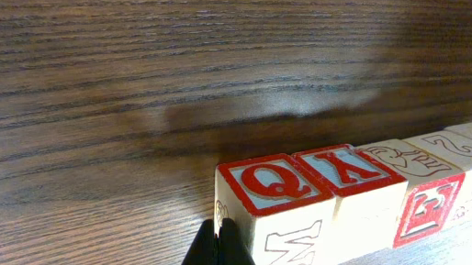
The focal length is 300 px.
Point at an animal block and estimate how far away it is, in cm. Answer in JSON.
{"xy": [433, 176], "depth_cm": 10.9}
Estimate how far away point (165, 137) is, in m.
0.094
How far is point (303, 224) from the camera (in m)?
0.088
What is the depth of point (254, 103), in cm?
10.3
